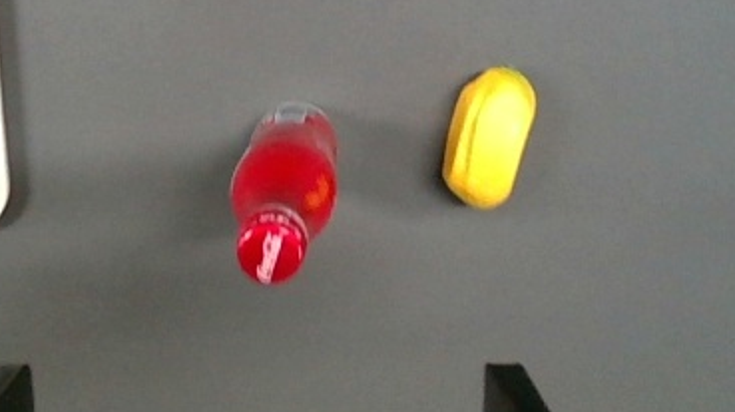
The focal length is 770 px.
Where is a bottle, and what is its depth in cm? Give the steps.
Position in the image: (285, 170)
Endpoints: (232, 194), (335, 194)
Apparent size = 335 - 232 = 103 px
Physical size ~ 4.9 cm
Distance = focal length * physical size / apparent size = 770 * 4.9 / 103 = 36.6 cm
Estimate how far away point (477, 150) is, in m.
0.435
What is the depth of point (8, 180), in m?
0.491
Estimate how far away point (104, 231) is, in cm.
49.7
